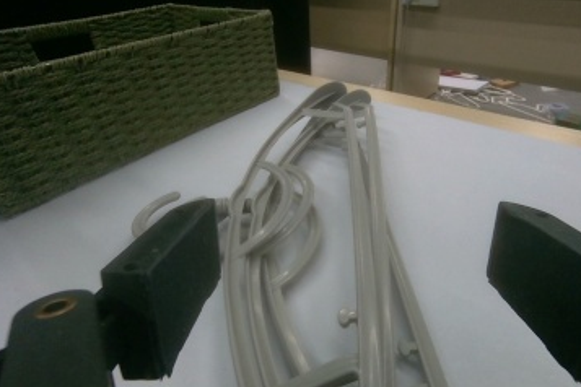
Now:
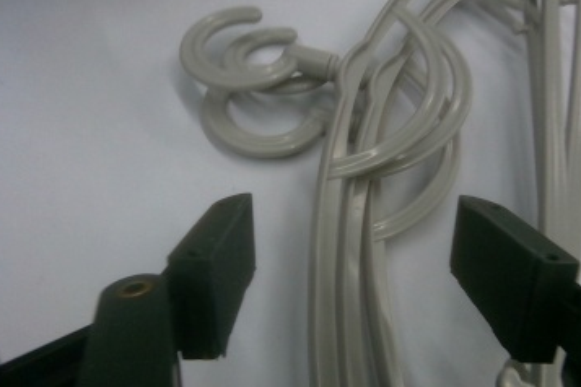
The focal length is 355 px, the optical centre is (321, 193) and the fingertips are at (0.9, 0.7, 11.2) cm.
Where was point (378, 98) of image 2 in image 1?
[259, 209]
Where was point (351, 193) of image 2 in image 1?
[248, 265]
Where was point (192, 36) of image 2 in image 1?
[137, 219]
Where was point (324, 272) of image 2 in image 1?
[237, 312]
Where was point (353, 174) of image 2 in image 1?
[249, 250]
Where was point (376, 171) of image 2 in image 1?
[266, 244]
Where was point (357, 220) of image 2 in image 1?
[256, 279]
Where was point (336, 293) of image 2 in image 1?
[246, 324]
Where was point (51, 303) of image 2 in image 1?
out of view
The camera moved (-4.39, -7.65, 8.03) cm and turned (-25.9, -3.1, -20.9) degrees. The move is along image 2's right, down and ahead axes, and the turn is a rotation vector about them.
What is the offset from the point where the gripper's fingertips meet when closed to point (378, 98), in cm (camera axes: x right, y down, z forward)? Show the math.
Same point in image 1: (259, 209)
Lens distortion: small
Without the rotation = (259, 209) rotated by (25.9, 3.1, 20.9) degrees = (303, 21)
Parallax in y = 21 − 98 = -77 px
Pixels from centre = 21 − 193 = -172 px
Depth = (focal length × move down − pixels from centre × move ahead) / parallax = (355 × (-7.65) − (-172) × 8.03) / (-77) = (-2715.75 − (-1381.16)) / (-77) = -1334.59 / (-77) = 17.3 cm
Right of the camera = (x − centre x) × depth / focal length = (378 − 321) × 17.3 / 355 = 2.8 cm
Down from the camera = (y − centre y) × depth / focal length = (98 − 193) × 17.3 / 355 = -4.6 cm
Offset = (right, down, depth) − fingertips = (2.8, -4.6, 17.3) − (0.9, 0.7, 11.2) = (1.9, -5.3, 6.1) cm
Would the fingertips close on that exact spot? no
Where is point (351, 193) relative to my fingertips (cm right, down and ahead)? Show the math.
Same point in image 1: (248, 265)
Lens distortion: small
Without the rotation = (248, 265) rotated by (25.9, 3.1, 20.9) degrees = (275, 77)
Parallax in y = 77 − 193 = -116 px
Pixels from centre = 77 − 193 = -116 px
Depth = (focal length × move down − pixels from centre × move ahead) / parallax = (355 × (-7.65) − (-116) × 8.03) / (-116) = (-2715.75 − (-931.48)) / (-116) = -1784.27 / (-116) = 15.4 cm
Right of the camera = (x − centre x) × depth / focal length = (351 − 321) × 15.4 / 355 = 1.3 cm
Down from the camera = (y − centre y) × depth / focal length = (193 − 193) × 15.4 / 355 = 0.0 cm
Offset = (right, down, depth) − fingertips = (1.3, 0.0, 15.4) − (0.9, 0.7, 11.2) = (0.4, -0.7, 4.2) cm
Would the fingertips close on that exact spot? no
